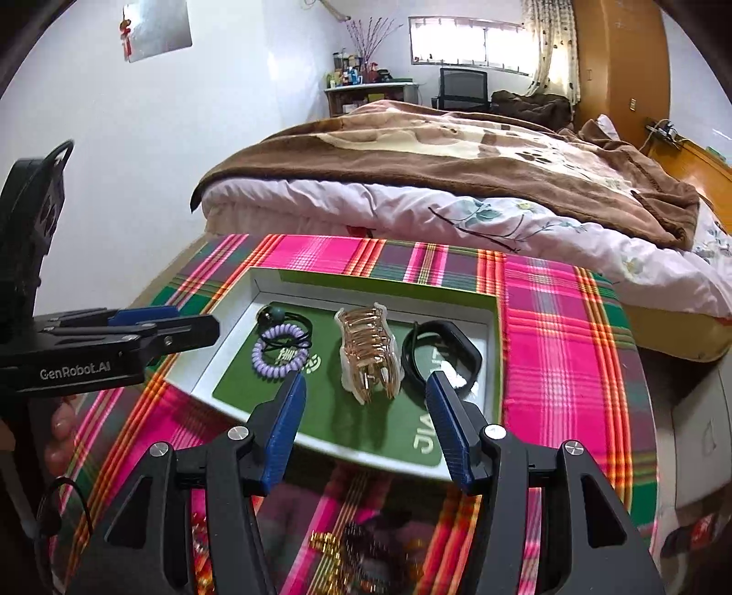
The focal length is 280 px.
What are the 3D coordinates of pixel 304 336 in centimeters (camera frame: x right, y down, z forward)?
(-5.0, 2.4, 23.3)

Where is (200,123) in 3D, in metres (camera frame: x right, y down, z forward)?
(-0.877, -0.989, 1.081)

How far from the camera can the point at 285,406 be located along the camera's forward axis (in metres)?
0.092

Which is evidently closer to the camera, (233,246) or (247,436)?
(247,436)

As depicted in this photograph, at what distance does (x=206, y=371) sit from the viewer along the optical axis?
0.741ft

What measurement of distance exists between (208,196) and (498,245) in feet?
2.525

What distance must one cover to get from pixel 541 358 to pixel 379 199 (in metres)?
0.459

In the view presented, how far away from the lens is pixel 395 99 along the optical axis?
6.312ft

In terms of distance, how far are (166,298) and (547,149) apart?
4.385ft

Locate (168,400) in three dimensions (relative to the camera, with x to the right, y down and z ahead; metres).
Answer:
(-0.183, 0.087, 0.206)

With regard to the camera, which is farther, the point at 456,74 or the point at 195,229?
the point at 456,74

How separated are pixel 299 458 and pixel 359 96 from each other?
2710 mm

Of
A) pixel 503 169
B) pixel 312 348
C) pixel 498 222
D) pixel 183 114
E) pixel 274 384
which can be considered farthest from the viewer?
pixel 183 114

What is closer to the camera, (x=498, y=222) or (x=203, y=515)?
(x=203, y=515)

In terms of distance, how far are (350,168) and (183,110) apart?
114.1 cm

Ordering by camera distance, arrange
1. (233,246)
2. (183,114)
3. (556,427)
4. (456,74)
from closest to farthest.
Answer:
(556,427), (233,246), (183,114), (456,74)

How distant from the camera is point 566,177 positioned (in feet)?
2.067

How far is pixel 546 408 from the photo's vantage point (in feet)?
0.566

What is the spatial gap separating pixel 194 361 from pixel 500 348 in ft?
0.811

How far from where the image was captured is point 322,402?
0.201 m

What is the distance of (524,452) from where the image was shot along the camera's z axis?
2.49 inches

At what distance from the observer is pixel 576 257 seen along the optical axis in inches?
16.45

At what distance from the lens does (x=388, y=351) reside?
0.553 ft
